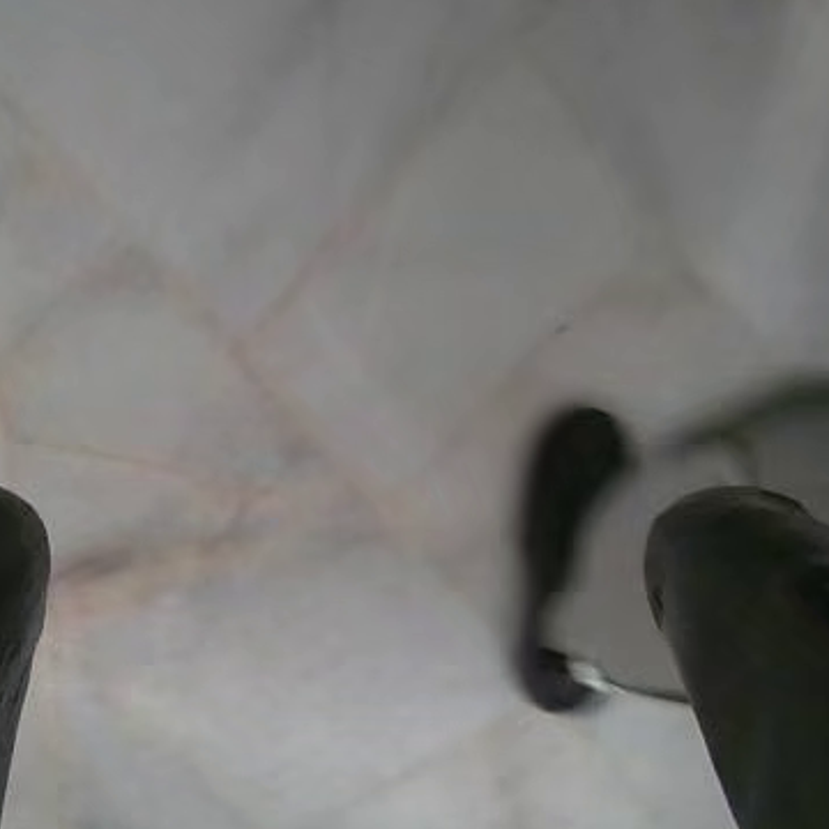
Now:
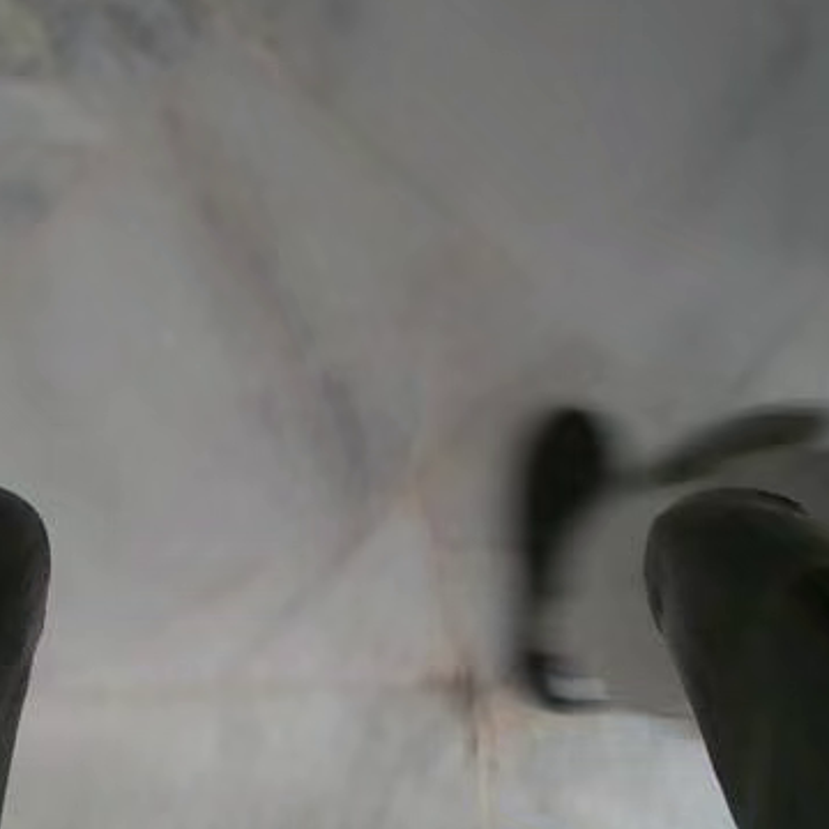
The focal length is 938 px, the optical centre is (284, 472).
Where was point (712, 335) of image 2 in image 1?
[267, 254]
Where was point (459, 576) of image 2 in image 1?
[32, 470]
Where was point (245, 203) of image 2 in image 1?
out of view
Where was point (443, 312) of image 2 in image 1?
[20, 215]
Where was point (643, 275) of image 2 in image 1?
[203, 192]
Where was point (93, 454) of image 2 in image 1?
out of view
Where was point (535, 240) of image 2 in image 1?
[105, 152]
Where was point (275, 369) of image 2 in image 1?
out of view
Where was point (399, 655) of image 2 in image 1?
out of view
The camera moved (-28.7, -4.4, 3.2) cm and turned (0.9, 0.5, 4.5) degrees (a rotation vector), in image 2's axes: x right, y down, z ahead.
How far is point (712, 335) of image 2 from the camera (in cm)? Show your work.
In image 1: (267, 254)
Lens distortion: small
Without the rotation = (267, 254) rotated by (-0.9, -0.5, -4.5) degrees = (242, 272)
Shift in x = 242 - 712 = -470 px
Pixels from centre = 242 - 284 = -42 px
Depth = (focal length * move right - pixels from centre * move ahead) / shift = (938 * (-28.7) - (-42) * 3.2) / (-470) = (-26920.6 - (-134.4)) / (-470) = -26786.2 / (-470) = 57.0 cm
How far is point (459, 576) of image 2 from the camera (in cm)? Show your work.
In image 1: (32, 470)
Lens distortion: small
Without the rotation = (32, 470) rotated by (-0.9, -0.5, -4.5) degrees = (24, 505)
Shift in x = 24 - 459 = -435 px
Pixels from centre = 24 - 284 = -260 px
Depth = (focal length * move right - pixels from centre * move ahead) / shift = (938 * (-28.7) - (-260) * 3.2) / (-435) = (-26920.6 - (-832)) / (-435) = -26088.6 / (-435) = 60.0 cm
